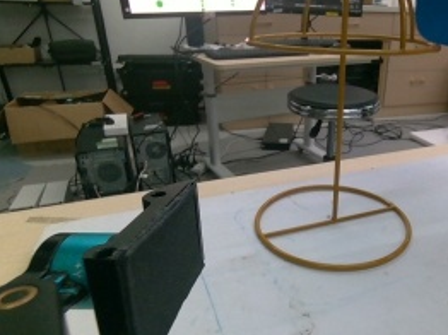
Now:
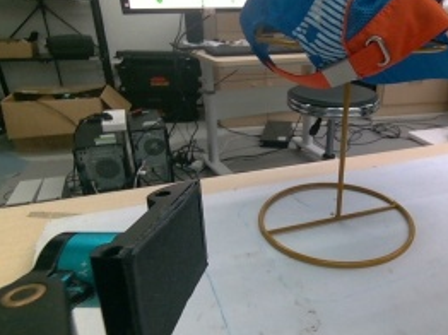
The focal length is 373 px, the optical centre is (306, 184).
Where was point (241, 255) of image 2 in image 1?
[237, 259]
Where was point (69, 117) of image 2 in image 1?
[71, 121]
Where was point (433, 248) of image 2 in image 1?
[429, 250]
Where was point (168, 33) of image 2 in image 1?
[169, 37]
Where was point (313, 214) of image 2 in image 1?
[310, 217]
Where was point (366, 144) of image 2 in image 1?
[367, 145]
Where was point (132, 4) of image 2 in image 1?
[133, 8]
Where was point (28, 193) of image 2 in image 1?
[31, 198]
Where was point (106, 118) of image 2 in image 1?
[108, 122]
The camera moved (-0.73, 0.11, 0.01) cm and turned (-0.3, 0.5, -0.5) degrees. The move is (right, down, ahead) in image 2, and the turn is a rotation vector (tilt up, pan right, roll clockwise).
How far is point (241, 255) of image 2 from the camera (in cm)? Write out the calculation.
Same point in image 1: (237, 259)
Lens distortion: small
Corrected for the turn = (237, 259) rotated by (0.3, -0.5, 0.5) degrees = (233, 256)
Disparity in x = 233 − 241 = -8 px, too small to triangulate
Depth by eye ≈ 33.4 cm
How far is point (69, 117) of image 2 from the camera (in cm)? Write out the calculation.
Same point in image 1: (71, 121)
Lens distortion: small
Corrected for the turn = (71, 121) rotated by (0.3, -0.5, 0.5) degrees = (67, 117)
Disparity in x = 67 − 69 = -2 px, too small to triangulate
Depth by eye ≈ 220.1 cm
